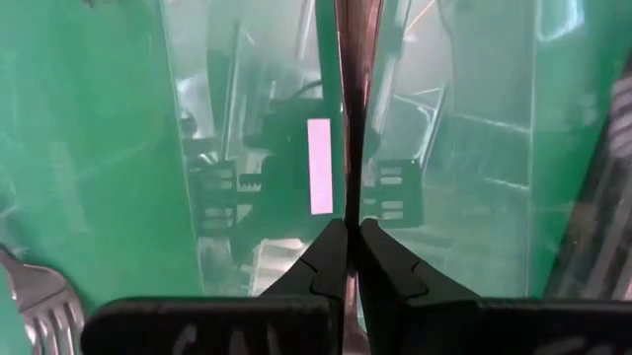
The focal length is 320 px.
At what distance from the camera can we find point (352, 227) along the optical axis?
0.319ft

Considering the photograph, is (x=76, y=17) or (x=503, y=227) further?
(x=503, y=227)

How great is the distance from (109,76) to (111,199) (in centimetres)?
5.3

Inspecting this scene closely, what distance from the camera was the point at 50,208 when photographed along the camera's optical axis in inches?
5.37

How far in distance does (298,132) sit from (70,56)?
0.325 feet

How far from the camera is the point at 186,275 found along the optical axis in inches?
5.73

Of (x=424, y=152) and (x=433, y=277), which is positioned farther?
(x=424, y=152)

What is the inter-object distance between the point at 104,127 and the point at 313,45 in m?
0.096

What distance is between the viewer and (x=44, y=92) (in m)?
0.131

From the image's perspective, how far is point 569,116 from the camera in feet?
0.490

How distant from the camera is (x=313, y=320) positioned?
3.4 centimetres

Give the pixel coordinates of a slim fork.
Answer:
(354,119)

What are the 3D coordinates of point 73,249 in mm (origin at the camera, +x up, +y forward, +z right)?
(-31, 139, -109)

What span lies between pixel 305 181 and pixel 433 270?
8.4 centimetres

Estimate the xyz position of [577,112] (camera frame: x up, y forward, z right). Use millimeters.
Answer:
(31, 149, 121)

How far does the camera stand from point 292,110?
14.0cm

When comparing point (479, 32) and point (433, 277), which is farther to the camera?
point (479, 32)

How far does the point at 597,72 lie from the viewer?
0.148 meters
